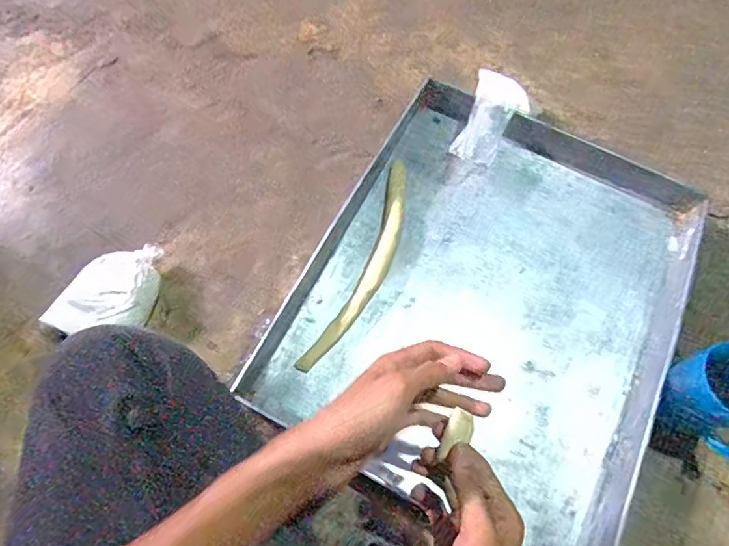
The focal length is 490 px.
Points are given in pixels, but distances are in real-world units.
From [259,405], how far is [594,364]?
40.0 cm

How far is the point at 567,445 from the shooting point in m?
0.549

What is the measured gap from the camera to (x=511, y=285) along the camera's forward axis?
0.622 meters

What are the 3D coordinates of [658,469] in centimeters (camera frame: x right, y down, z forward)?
(32.4, 21.7, 53.5)

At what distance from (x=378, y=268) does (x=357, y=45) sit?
1.240ft

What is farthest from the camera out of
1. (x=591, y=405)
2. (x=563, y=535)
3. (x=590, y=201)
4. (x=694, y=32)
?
(x=694, y=32)

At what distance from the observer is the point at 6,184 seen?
2.075 ft

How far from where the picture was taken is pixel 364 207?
2.122 feet

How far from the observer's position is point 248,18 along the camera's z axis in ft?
2.486

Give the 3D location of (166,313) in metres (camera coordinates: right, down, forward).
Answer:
(-0.236, 0.049, 0.581)

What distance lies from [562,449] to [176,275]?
1.640ft

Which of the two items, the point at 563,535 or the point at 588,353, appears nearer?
the point at 563,535

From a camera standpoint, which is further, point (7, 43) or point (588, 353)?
point (7, 43)

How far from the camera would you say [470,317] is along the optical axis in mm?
608

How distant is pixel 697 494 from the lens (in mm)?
535

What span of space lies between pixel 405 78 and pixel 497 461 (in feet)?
1.808

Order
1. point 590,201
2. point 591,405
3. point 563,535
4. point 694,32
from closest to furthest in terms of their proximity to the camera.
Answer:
point 563,535
point 591,405
point 590,201
point 694,32

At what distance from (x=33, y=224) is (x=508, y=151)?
634 mm

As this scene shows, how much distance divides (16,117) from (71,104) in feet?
0.233

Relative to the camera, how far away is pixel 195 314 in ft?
1.938

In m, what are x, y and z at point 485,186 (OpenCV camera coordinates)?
(0.167, -0.120, 0.671)

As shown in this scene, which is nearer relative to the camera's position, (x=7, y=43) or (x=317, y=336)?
(x=317, y=336)

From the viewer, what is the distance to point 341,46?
2.482 feet
